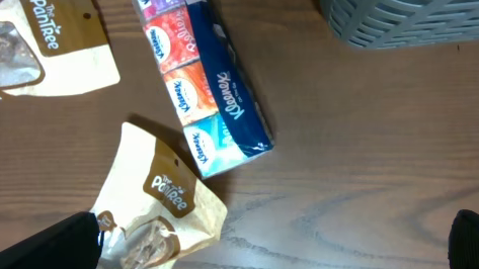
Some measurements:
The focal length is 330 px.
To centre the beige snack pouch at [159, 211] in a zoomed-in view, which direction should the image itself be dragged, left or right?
right

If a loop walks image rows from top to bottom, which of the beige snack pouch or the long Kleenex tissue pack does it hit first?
the long Kleenex tissue pack

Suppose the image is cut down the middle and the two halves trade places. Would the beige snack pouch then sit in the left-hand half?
no

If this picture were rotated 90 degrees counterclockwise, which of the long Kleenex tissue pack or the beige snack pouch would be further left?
the long Kleenex tissue pack

